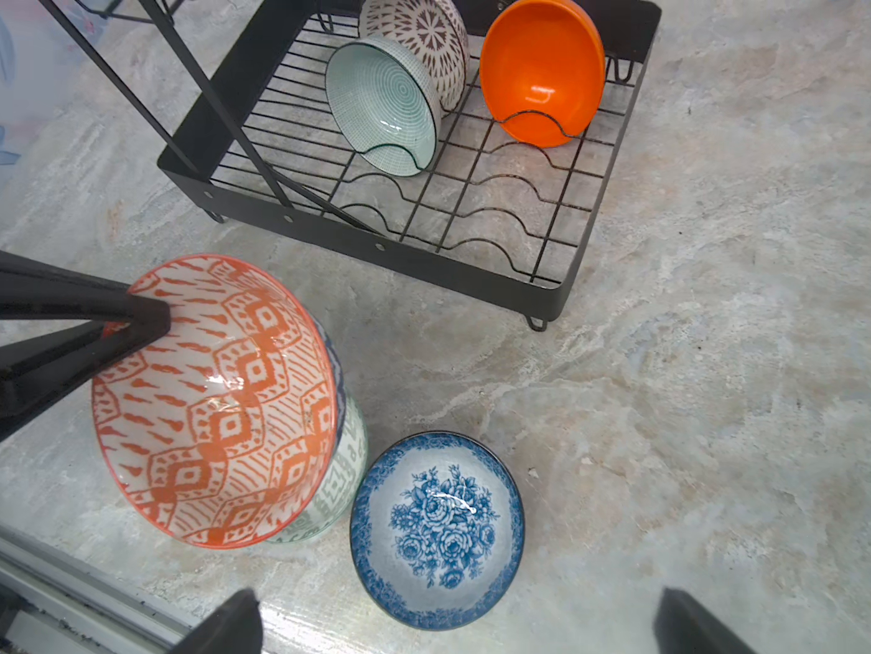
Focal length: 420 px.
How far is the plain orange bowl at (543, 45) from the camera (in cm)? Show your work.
True size ≈ 11.0 cm
Edge pixels: (480, 73), (604, 73)
Size in pixels = 604 - 480 = 124 px
Distance from the camera = focal length · true size / size in pixels = 420 · 11.0 / 124 = 37.3 cm
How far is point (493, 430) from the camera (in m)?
0.346
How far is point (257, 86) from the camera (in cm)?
47.0
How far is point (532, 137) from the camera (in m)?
0.407
